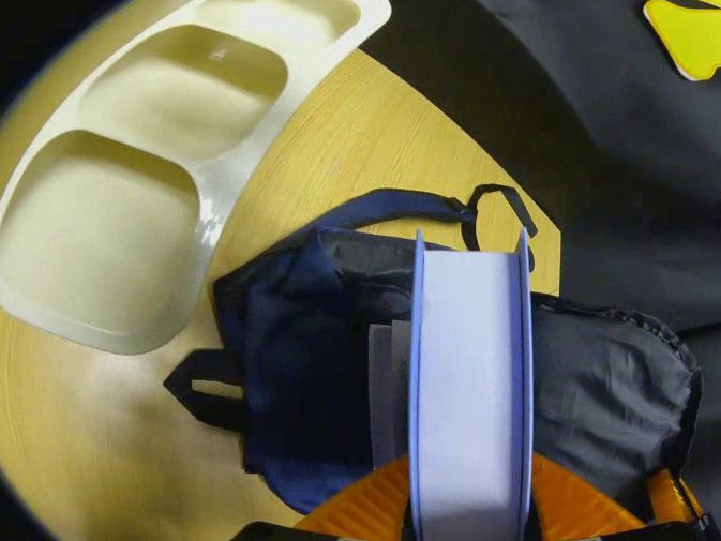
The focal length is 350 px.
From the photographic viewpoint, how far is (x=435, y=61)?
36.4 centimetres

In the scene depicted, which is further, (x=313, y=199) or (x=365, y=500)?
(x=313, y=199)

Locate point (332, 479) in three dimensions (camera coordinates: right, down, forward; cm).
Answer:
(-3.8, 19.1, 23.5)

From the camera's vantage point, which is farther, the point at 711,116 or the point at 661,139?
the point at 661,139

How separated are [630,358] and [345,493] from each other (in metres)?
0.191

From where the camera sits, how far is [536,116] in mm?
379

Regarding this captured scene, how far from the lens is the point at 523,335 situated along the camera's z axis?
94 mm

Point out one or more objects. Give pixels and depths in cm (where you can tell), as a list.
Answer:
- white three-compartment shelf (138,171)
- black cloth wall (694,192): 31.5 cm
- dark navy schoolbag (299,352): 24.4 cm
- wooden table (105,460)
- thick book (470,374): 9.5 cm

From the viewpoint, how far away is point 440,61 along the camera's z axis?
36.1cm

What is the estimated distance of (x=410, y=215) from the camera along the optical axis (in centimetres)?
34.7

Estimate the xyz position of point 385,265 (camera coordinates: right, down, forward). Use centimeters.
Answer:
(1.9, -0.5, 27.3)

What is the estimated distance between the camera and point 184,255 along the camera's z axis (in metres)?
0.113

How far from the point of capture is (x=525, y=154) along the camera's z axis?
0.463 m

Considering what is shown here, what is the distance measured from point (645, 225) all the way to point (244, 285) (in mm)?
636

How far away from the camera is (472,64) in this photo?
0.346 meters

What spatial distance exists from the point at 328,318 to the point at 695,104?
495mm

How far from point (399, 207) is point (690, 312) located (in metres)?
0.678

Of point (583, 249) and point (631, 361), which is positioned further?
point (583, 249)
